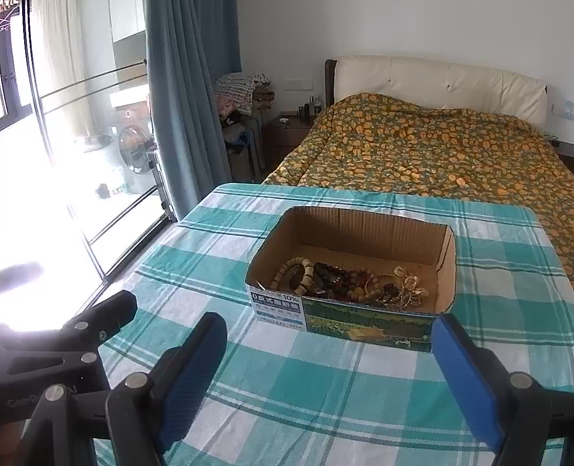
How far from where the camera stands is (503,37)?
5.256 ft

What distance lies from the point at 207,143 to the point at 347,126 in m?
0.929

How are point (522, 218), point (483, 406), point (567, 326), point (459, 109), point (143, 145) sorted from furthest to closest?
point (143, 145)
point (459, 109)
point (522, 218)
point (567, 326)
point (483, 406)

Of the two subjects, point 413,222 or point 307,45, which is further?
point 307,45

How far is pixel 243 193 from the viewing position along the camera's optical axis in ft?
2.794

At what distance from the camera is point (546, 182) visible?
126.9 cm

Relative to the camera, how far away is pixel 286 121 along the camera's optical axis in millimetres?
2495

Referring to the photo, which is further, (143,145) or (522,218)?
(143,145)

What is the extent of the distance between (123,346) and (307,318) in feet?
1.041

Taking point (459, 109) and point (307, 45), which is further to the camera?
point (307, 45)

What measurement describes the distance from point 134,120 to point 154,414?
8.975 ft

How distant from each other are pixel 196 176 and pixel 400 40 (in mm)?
1774

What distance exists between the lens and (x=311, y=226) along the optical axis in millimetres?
590

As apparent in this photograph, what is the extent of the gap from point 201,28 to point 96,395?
98.32 inches

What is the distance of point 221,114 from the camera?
2143mm

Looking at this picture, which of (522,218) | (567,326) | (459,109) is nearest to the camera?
(567,326)

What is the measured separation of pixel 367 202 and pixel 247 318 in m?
0.415

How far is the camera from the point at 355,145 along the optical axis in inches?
72.34

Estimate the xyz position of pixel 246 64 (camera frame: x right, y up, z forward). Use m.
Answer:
(-0.397, 1.470, 2.498)

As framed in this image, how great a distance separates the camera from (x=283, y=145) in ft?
8.341

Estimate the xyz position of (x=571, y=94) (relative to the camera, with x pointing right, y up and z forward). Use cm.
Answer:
(222.3, 113.0, 156.6)

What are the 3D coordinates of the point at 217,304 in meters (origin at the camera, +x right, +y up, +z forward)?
(-0.121, -0.122, 0.527)

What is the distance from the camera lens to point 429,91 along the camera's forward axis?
191.7 cm
